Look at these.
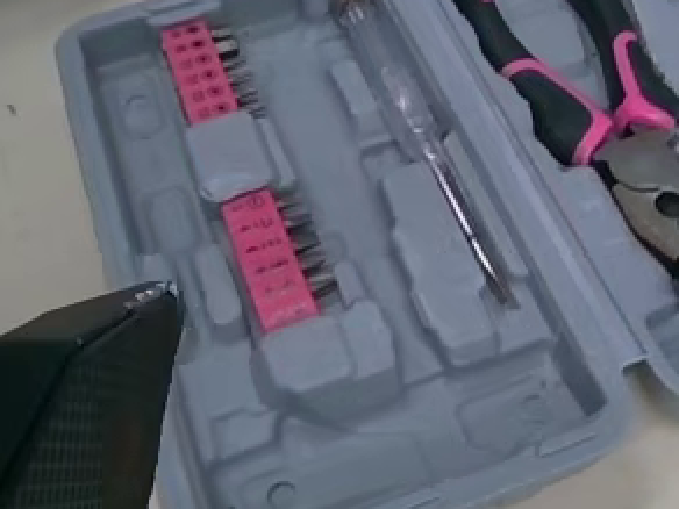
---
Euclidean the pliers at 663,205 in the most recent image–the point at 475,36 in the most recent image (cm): 9.0
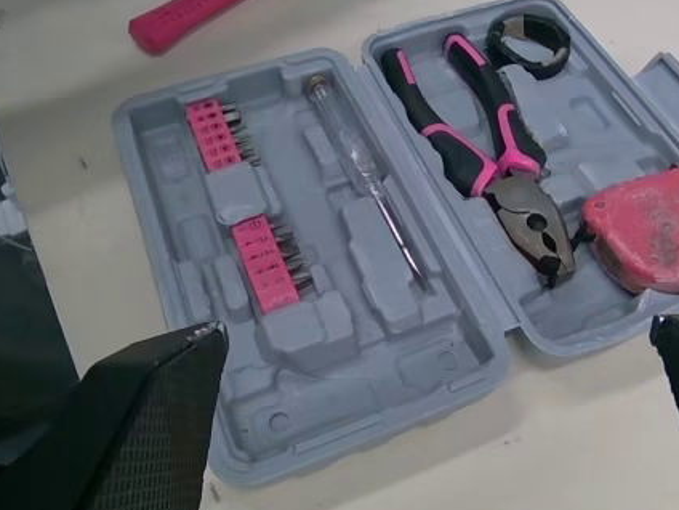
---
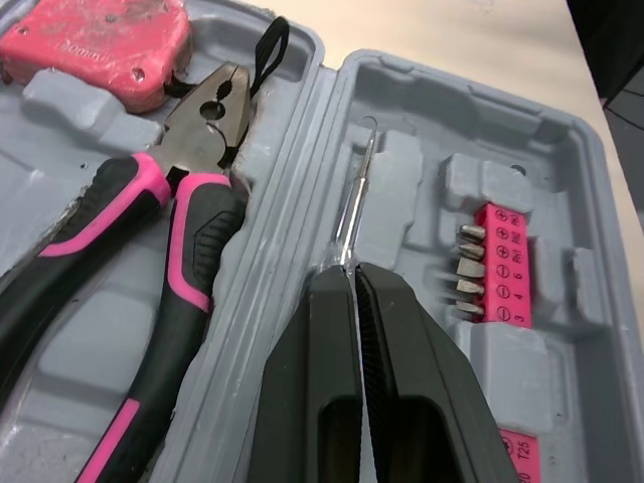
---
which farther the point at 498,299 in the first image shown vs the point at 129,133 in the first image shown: point at 129,133 in the first image shown
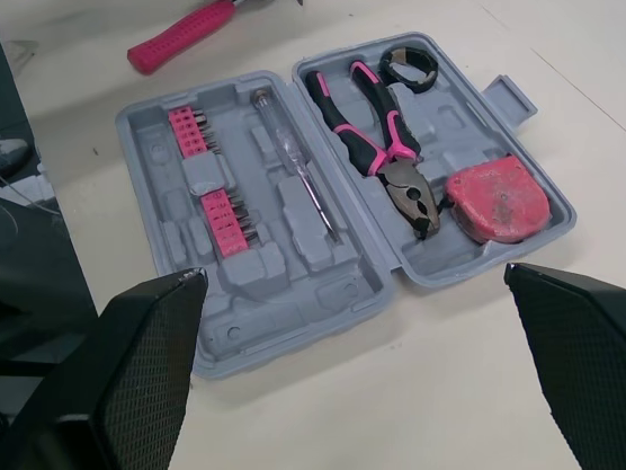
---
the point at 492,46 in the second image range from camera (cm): 34.6
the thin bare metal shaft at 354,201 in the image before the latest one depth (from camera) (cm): 13.9
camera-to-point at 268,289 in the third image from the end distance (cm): 26.7
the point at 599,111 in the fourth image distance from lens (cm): 37.3
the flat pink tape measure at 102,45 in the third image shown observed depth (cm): 14.6
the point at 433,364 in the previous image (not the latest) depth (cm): 6.3
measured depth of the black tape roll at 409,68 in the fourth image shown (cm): 36.0
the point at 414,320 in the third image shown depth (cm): 7.1
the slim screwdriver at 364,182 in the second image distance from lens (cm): 30.0
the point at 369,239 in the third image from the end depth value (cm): 28.1
